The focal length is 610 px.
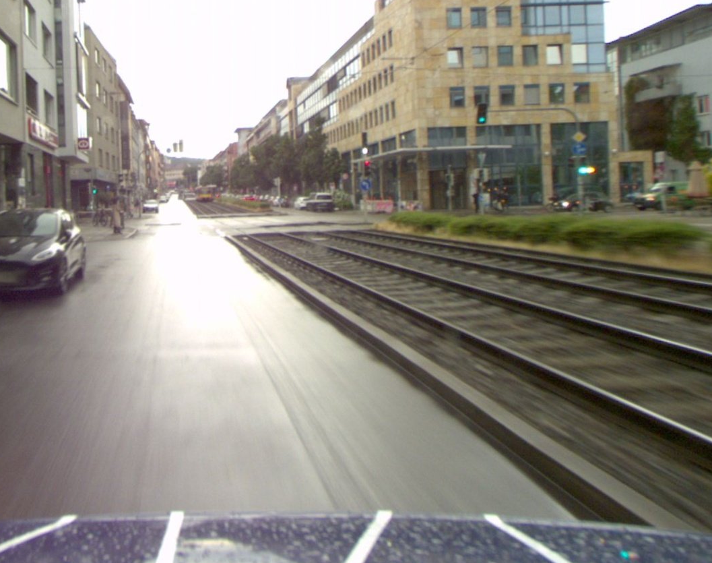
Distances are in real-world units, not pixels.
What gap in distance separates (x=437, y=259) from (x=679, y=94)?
5729cm

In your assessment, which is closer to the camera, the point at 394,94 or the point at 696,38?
the point at 394,94

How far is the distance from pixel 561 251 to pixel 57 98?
24189mm

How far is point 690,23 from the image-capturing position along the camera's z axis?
212 ft

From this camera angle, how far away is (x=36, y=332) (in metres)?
7.12

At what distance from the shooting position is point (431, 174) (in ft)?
195

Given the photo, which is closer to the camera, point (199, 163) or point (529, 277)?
point (529, 277)

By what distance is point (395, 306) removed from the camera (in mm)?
10419

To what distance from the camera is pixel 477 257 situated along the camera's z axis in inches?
657

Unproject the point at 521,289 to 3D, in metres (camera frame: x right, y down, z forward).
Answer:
(2.60, 0.06, 11.68)

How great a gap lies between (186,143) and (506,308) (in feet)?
160

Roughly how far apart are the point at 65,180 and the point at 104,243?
1149 centimetres

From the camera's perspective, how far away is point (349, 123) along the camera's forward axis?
73383 mm

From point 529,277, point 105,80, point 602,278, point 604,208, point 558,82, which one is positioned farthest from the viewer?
point 558,82

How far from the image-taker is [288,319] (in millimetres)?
8749

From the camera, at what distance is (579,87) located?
57746 millimetres

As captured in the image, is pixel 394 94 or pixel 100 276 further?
pixel 394 94

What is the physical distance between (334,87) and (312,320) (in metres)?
74.4

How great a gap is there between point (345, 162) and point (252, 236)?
52.8 meters

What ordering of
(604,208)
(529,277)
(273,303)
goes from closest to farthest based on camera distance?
(273,303) → (529,277) → (604,208)

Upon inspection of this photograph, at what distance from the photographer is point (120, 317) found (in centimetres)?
832

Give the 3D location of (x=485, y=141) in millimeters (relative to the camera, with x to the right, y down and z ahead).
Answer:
(10356, -12097, 56599)

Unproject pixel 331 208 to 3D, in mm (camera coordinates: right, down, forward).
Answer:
(-2736, -7266, 62750)
